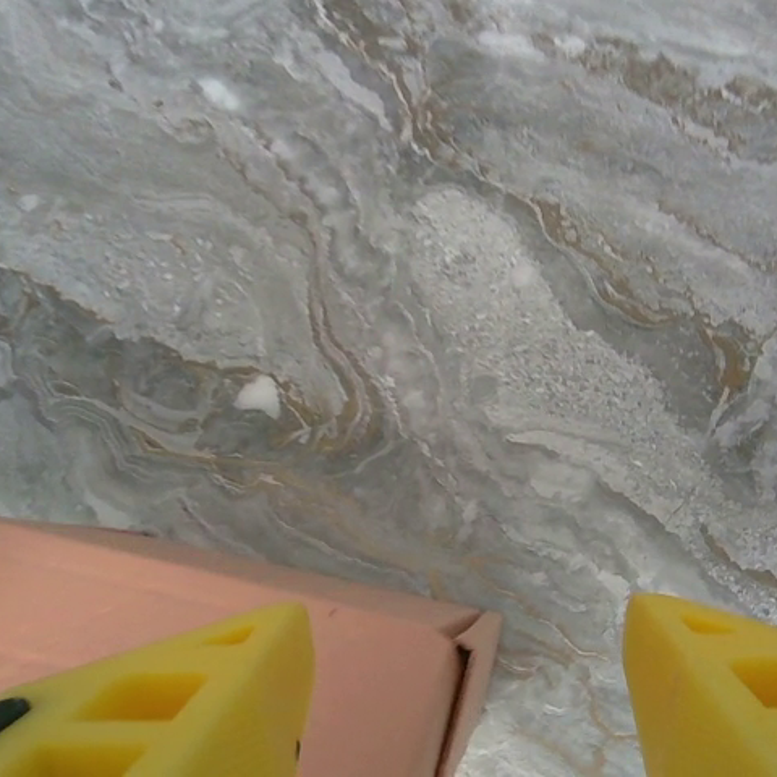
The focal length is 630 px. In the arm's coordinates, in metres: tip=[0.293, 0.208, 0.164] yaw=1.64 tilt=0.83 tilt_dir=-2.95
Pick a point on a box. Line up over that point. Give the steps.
Box: pixel (135, 591)
Going straight down, the gripper lands at: (520, 635)
Error right in the picture ≈ -0.084 m
Error up in the picture ≈ 0.010 m
Picture right, in the arm's axes = (cos(yaw), sin(yaw)) = (cos(1.64), sin(1.64)) = (-0.069, 0.998)
Picture up, in the arm's axes = (-sin(yaw), cos(yaw)) = (-0.998, -0.069)
Move = error right × picture right + error up × picture up = -0.084 × (-0.069, 0.998) + 0.010 × (-0.998, -0.069) = (-0.004, -0.085) m
New position = tip + move = (0.293, 0.208) + (-0.004, -0.085) = (0.289, 0.123) m
Distance to move = √((-0.004)² + (-0.085)²) = 0.085 m
Already lined up (within 0.02 m)? 0.085 ≥ 0.02, so no
